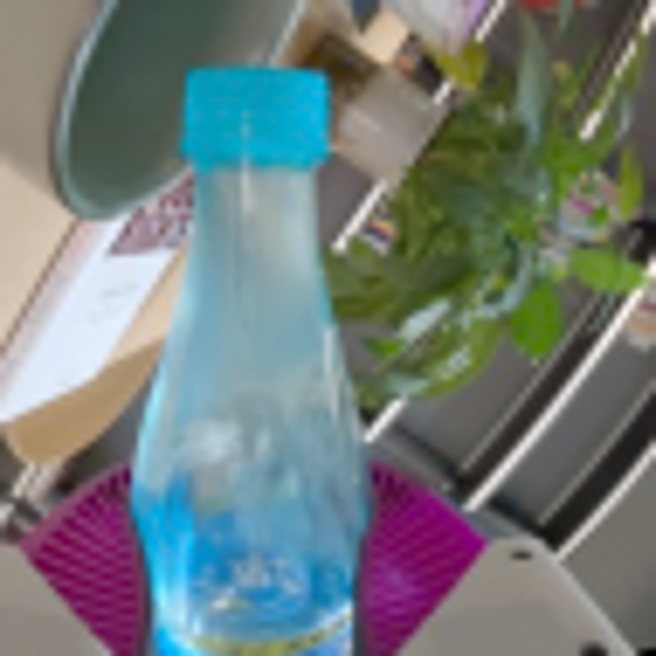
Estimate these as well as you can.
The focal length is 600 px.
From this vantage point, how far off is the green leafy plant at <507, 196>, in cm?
approximately 41.9 cm

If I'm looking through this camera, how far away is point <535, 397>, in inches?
approximately 77.8 in

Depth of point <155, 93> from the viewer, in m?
approximately 0.160 m

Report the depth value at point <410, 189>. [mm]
approximately 537 mm

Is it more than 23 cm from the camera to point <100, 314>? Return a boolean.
true

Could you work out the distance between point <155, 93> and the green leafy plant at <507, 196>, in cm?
approximately 31.7 cm

